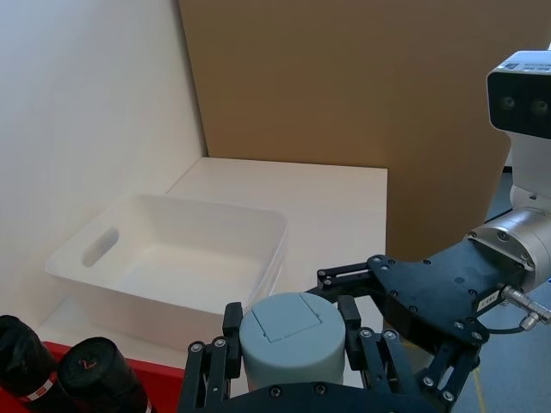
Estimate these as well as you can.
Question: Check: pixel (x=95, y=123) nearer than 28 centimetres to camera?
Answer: no

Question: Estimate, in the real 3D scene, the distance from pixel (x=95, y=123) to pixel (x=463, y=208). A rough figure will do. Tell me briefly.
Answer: About 81 centimetres.

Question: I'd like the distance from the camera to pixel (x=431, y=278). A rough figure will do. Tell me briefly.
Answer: Around 22 centimetres.

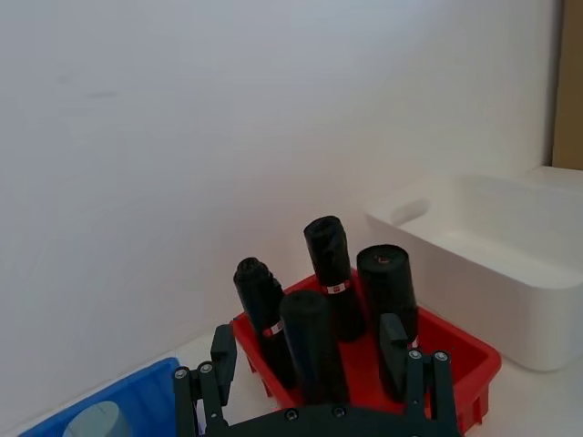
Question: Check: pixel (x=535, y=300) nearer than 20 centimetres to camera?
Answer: no

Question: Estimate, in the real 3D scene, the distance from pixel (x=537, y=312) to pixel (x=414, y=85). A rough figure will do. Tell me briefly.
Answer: About 41 centimetres.

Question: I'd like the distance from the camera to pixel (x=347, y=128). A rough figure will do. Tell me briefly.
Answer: Around 55 centimetres.

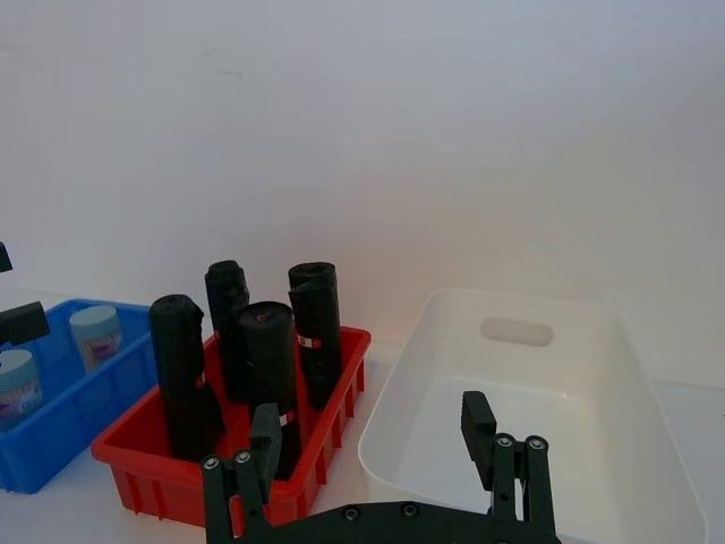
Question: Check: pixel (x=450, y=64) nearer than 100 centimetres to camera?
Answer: yes

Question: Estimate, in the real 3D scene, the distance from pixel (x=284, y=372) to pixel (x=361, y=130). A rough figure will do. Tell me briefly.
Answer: About 30 centimetres.

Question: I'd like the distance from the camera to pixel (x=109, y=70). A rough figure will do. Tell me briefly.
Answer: Around 58 centimetres.

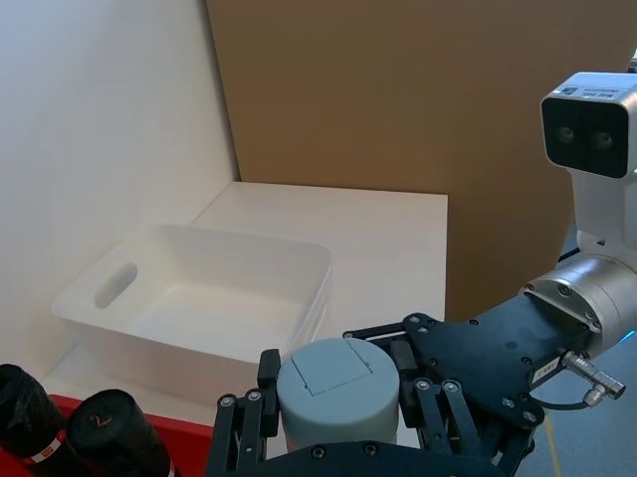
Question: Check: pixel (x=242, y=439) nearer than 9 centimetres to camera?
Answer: no

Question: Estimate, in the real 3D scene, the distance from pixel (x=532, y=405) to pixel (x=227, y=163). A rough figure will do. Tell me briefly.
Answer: About 81 centimetres.

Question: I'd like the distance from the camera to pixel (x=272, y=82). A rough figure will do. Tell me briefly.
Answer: Around 77 centimetres.

